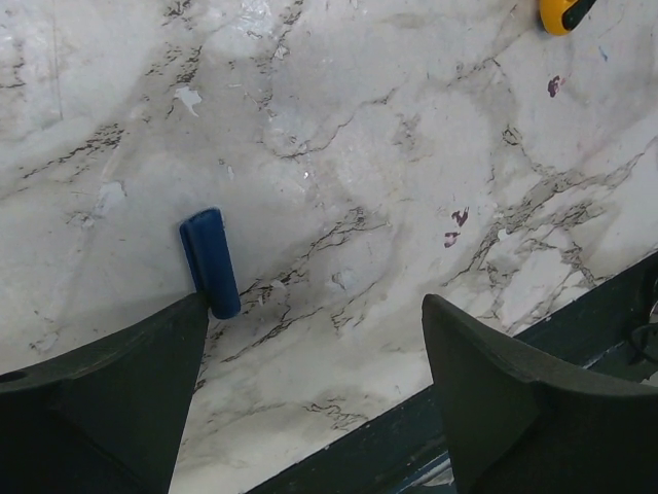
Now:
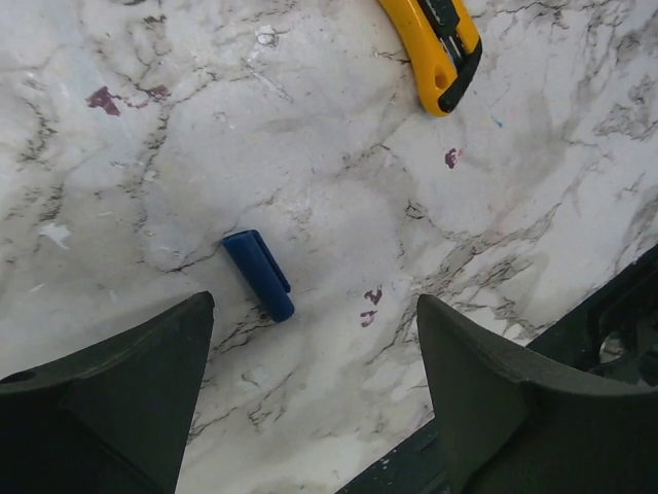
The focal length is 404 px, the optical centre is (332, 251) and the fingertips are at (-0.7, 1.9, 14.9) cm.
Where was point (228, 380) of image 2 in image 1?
[319, 278]
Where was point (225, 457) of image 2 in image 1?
[305, 354]
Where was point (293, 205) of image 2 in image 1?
[405, 108]
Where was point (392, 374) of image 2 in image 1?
[462, 300]
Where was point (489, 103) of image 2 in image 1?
[600, 32]
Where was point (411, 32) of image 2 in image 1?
out of view
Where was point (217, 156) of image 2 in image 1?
[344, 43]
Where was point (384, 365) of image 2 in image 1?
[456, 290]
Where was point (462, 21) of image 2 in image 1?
out of view
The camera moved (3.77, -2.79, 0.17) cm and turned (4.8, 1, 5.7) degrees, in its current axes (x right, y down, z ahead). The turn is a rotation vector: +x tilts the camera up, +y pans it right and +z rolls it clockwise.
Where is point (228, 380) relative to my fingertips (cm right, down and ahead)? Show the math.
In image 1: (319, 278)
Lens distortion: small
With the camera's turn undone = (319, 278) rotated by (-4.8, -1, -5.7) degrees = (316, 314)
Shift in x = 316 - 228 = 88 px
Pixels from centre = 316 - 332 = -16 px
Depth = (focal length * move right - pixels from centre * move ahead) / shift = (404 * 3.77 - (-16) * 0.17) / 88 = (1523.08 - (-2.72)) / 88 = 1525.8 / 88 = 17.3 cm
Right of the camera = (x - centre x) * depth / focal length = (228 - 332) * 17.3 / 404 = -4.5 cm
Down from the camera = (y - centre y) * depth / focal length = (380 - 251) * 17.3 / 404 = 5.5 cm
Offset = (right, down, depth) - fingertips = (-4.5, 5.5, 17.3) - (-0.7, 1.9, 14.9) = (-3.8, 3.6, 2.4) cm
Is that point where the fingertips would close? no
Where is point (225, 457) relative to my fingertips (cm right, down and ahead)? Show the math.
In image 1: (305, 354)
Lens distortion: small
With the camera's turn undone = (305, 354) rotated by (-4.8, -1, -5.7) degrees = (309, 394)
Shift in x = 309 - 225 = 84 px
Pixels from centre = 309 - 332 = -23 px
Depth = (focal length * move right - pixels from centre * move ahead) / shift = (404 * 3.77 - (-23) * 0.17) / 84 = (1523.08 - (-3.91)) / 84 = 1526.99 / 84 = 18.2 cm
Right of the camera = (x - centre x) * depth / focal length = (225 - 332) * 18.2 / 404 = -4.8 cm
Down from the camera = (y - centre y) * depth / focal length = (457 - 251) * 18.2 / 404 = 9.3 cm
Offset = (right, down, depth) - fingertips = (-4.8, 9.3, 18.2) - (-0.7, 1.9, 14.9) = (-4.1, 7.4, 3.3) cm
Is that point where the fingertips would close? no
